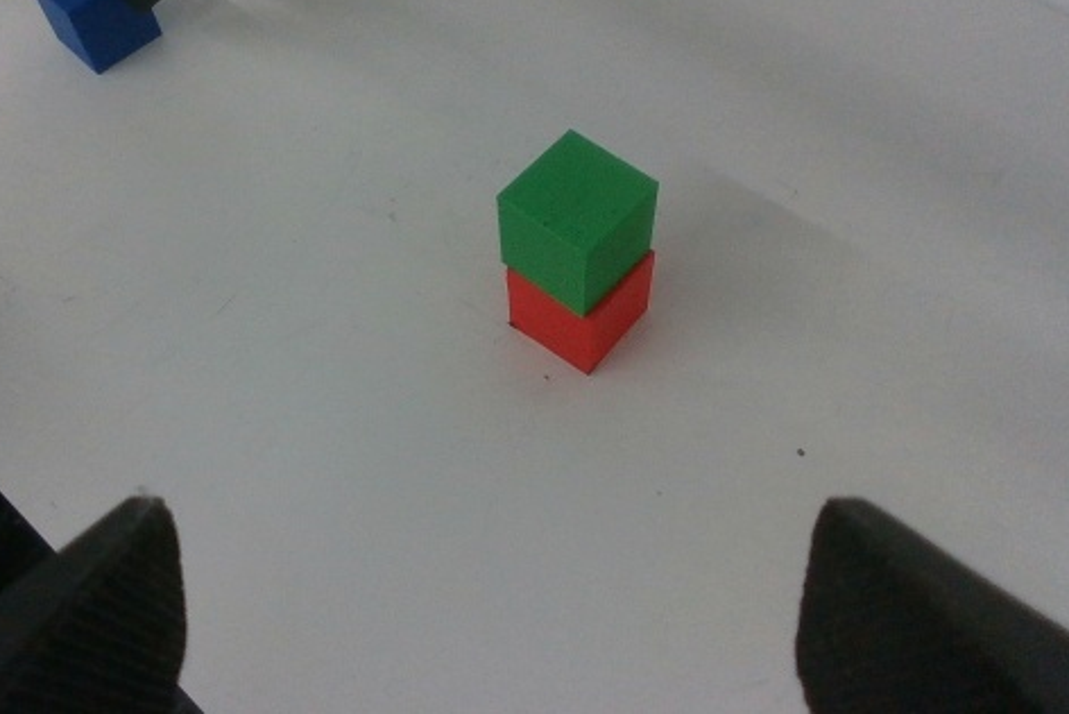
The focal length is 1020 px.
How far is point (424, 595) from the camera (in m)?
0.446
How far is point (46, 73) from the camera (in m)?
0.648
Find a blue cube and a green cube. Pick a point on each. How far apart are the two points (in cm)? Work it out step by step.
Blue cube: pixel (105, 30), depth ≈ 62.8 cm
Green cube: pixel (578, 205), depth ≈ 43.1 cm
Difference across the image ≈ 28.8 cm
Depth difference = 62.8 - 43.1 = 19.7 cm
Straight-line distance = sqrt(difference across the image^2 + depth difference^2) = sqrt(28.8^2 + 19.7^2) = 34.9 cm
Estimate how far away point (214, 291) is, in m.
0.545
